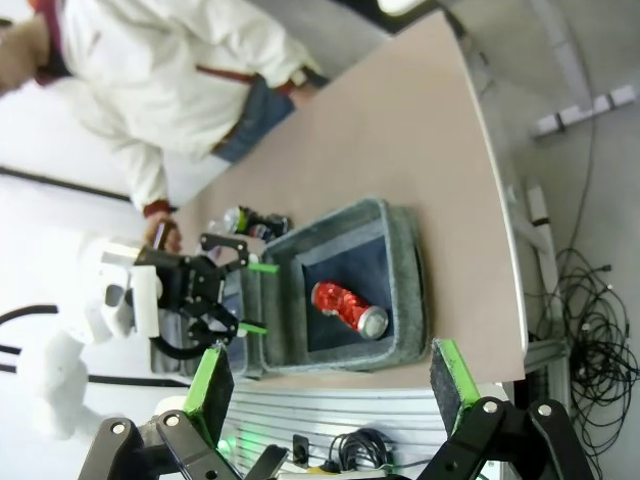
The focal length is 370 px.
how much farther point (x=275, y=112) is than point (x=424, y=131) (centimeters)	38.3
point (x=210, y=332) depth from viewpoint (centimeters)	45.6
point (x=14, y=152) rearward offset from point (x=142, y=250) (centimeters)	94.2
